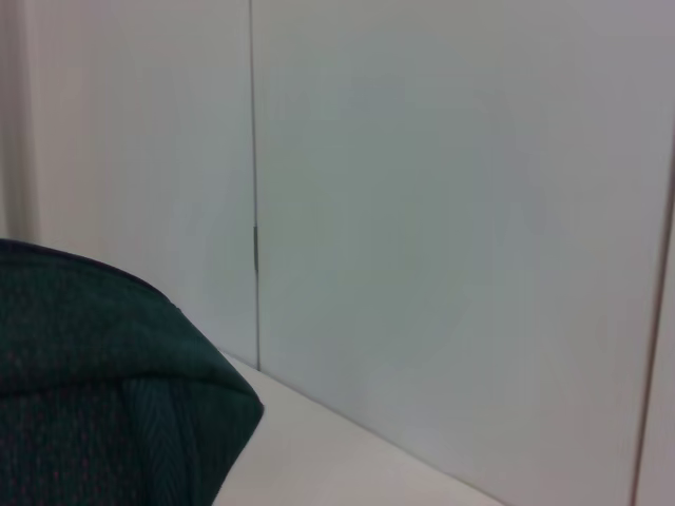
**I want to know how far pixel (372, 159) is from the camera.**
Approximately 45.6cm.

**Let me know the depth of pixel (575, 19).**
32.6cm from the camera.

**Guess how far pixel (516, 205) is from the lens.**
Estimated at 37.0cm.

